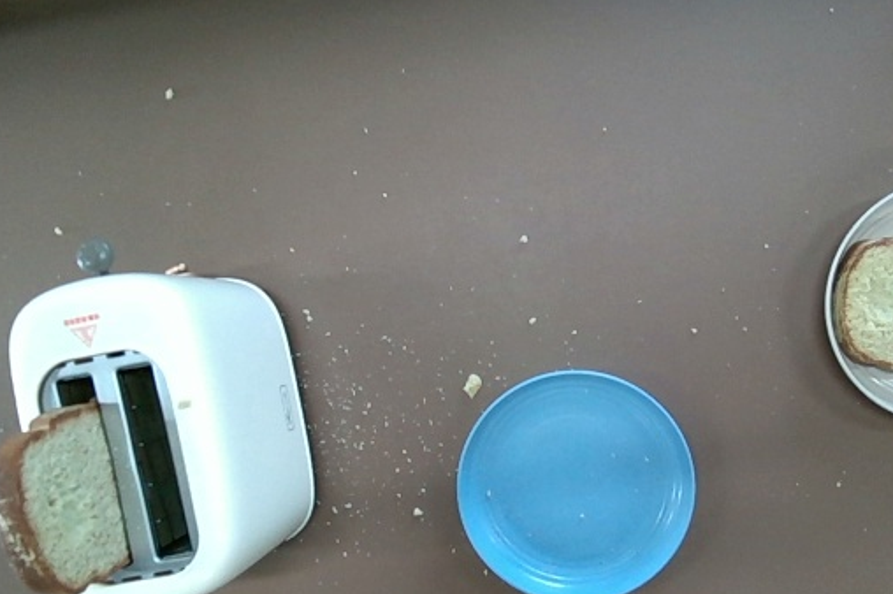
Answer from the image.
- the blue plate located at (575, 480) width across: 19.6 centimeters.
- distance camera to the blue plate located at (575, 480): 58.4 centimeters.
